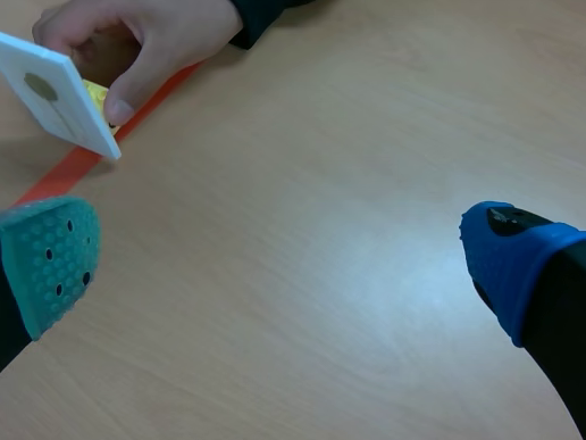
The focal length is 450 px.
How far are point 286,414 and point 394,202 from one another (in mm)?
161

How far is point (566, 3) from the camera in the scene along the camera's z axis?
43.5 centimetres

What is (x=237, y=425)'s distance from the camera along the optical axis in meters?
0.258

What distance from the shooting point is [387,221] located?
317 mm

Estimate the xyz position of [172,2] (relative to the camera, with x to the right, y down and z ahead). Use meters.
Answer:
(-0.080, -0.145, 0.295)

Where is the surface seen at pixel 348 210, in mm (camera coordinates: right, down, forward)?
(40, -7, 318)

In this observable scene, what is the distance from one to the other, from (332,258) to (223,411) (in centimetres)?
11.5

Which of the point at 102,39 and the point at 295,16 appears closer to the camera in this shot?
the point at 102,39

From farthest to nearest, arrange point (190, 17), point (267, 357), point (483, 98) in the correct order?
point (483, 98)
point (190, 17)
point (267, 357)

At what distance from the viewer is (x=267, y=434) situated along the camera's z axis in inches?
10.12

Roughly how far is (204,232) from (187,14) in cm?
14.8

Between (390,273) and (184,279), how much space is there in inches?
5.34

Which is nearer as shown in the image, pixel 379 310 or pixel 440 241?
pixel 379 310

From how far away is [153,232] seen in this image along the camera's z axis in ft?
0.983

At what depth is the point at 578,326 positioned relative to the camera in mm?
75

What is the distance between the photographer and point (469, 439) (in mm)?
264

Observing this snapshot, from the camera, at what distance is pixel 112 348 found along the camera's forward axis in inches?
10.59

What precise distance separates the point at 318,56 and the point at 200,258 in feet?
0.656

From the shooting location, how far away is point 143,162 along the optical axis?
32.0 cm

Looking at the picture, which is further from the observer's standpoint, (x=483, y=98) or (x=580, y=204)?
(x=483, y=98)

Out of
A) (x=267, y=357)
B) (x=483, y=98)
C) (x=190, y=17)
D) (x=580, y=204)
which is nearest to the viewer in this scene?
(x=267, y=357)

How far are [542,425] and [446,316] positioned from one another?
0.285 ft

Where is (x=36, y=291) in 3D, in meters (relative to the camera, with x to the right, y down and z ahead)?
(-0.053, 0.015, 0.096)
